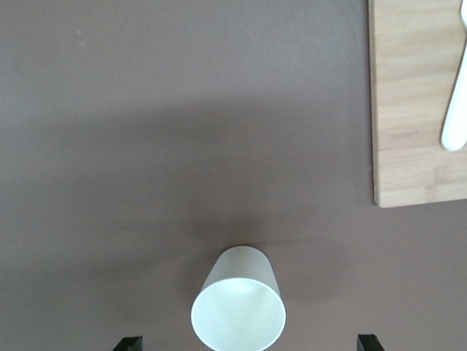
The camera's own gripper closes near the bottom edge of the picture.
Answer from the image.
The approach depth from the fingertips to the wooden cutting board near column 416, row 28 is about 0.144 meters.
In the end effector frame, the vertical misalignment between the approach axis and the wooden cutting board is 0.188 meters up.
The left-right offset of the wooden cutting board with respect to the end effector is 0.126 meters to the right.
